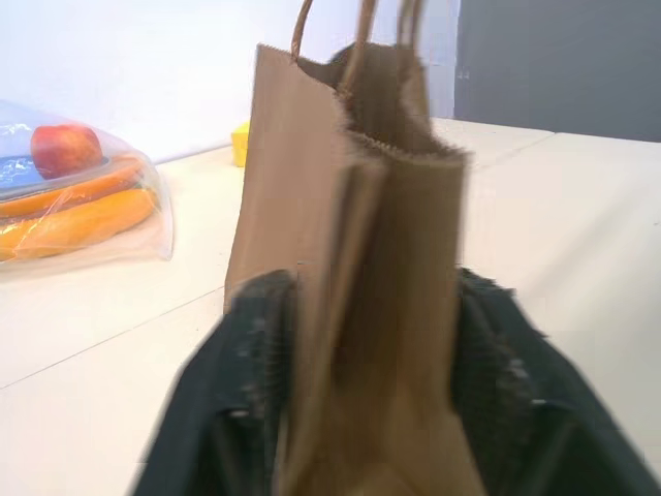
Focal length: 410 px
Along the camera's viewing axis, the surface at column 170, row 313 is 290 mm out.
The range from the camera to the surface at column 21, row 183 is 369 mm.
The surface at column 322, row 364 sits 78 mm from the camera.
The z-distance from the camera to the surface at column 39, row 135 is 437 mm.
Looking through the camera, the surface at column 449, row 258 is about 72 mm away.
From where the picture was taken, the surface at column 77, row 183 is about 382 mm away.
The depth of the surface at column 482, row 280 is 77 mm.
